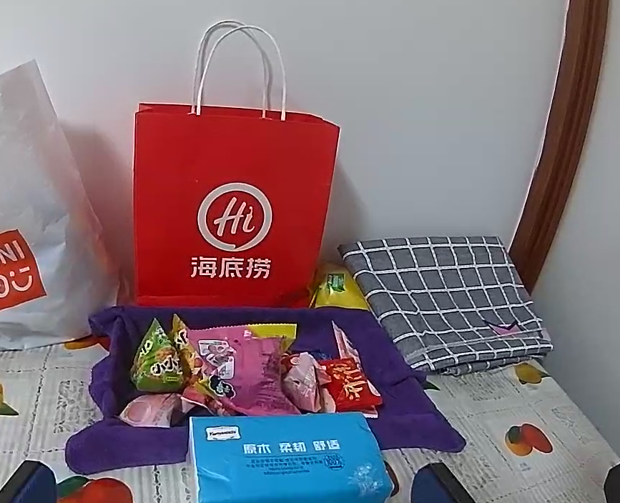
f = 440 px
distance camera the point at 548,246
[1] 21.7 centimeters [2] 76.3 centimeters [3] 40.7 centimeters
2
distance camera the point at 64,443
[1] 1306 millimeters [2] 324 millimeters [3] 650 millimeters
2
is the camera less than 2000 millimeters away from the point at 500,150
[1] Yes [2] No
1
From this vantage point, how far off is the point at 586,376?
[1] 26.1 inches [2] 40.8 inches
1
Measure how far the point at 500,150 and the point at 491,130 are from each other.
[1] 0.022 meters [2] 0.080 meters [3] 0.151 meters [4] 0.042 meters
4
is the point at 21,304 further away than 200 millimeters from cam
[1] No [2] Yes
2
